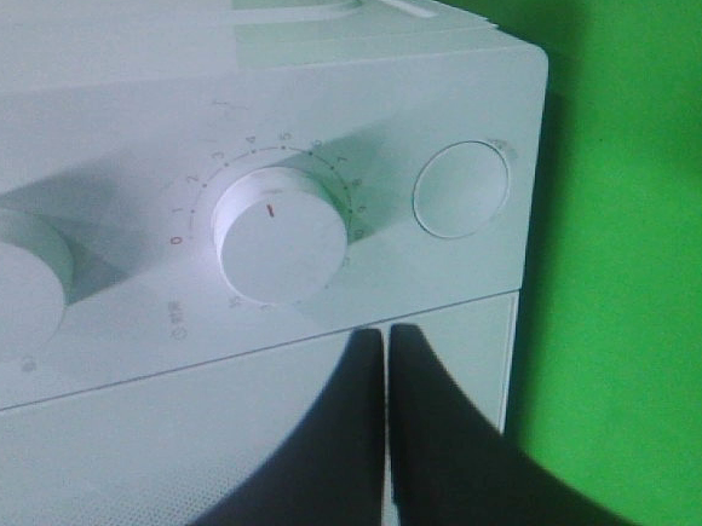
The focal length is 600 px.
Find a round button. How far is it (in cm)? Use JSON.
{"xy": [461, 190], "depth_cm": 19.5}
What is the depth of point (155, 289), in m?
0.180
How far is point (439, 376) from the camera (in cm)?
9.3
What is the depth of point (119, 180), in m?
0.163
